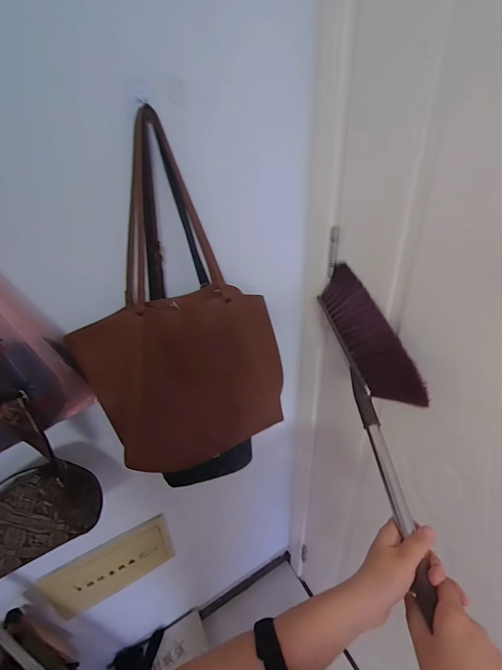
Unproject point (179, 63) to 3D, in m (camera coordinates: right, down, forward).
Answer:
(-0.107, -0.408, 0.450)

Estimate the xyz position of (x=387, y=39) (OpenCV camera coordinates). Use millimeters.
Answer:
(200, -435, 440)

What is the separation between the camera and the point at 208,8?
44.6 centimetres

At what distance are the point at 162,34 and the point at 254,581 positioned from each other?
5.641 ft

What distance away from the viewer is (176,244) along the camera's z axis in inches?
22.05

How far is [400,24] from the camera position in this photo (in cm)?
42.1

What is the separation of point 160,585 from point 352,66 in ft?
5.116

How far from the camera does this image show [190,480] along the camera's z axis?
623 millimetres

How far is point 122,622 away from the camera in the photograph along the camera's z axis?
103.4 cm

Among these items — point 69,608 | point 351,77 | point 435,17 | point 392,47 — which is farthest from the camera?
point 69,608

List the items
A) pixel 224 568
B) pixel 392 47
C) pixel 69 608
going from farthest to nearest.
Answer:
pixel 224 568 → pixel 69 608 → pixel 392 47

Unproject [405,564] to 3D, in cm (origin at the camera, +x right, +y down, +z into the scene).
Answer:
(17.6, 26.1, 34.1)

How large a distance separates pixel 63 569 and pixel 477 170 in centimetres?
117.2

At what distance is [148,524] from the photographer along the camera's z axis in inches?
32.75

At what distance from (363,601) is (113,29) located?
30.45 inches

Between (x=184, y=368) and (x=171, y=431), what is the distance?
0.118 meters

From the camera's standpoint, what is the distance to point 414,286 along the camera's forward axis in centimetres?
49.9

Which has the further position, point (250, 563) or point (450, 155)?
point (250, 563)

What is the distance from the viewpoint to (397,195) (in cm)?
48.4

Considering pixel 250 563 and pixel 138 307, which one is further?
pixel 250 563

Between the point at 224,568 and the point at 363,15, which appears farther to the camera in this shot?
the point at 224,568

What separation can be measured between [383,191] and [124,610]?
145.9cm

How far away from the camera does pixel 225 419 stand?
58.0 centimetres
